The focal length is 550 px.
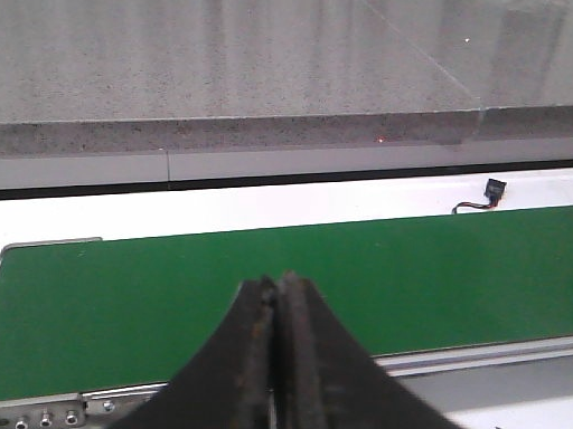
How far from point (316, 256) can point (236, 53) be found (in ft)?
1.40

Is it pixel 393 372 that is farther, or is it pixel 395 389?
pixel 393 372

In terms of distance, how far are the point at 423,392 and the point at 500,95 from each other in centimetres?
41.2

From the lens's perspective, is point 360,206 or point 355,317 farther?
point 360,206

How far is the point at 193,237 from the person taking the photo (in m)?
0.47

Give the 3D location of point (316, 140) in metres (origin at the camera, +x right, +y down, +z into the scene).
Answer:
(0.035, -0.087, 0.639)

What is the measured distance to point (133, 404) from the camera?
34.6 cm

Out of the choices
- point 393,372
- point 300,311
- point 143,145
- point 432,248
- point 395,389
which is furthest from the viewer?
point 143,145

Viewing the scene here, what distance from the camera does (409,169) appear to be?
2.310 feet

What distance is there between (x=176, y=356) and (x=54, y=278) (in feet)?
0.41

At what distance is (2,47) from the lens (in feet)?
2.44

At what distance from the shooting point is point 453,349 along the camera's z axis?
38.6 cm

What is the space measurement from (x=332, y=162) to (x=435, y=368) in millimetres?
337

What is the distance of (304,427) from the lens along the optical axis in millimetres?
75

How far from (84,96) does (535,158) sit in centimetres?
57.4

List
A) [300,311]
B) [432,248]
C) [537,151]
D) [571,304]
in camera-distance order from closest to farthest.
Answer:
[300,311]
[571,304]
[432,248]
[537,151]

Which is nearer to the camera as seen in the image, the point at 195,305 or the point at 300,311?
the point at 300,311

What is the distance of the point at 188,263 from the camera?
44.2cm

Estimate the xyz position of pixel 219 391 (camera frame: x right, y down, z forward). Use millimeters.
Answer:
(-9, 23, 73)

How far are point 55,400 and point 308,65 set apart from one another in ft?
1.81

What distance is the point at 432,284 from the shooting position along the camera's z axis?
0.43 metres

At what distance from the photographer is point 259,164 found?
2.167 ft

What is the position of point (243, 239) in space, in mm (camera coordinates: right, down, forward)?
(-37, 21, 470)
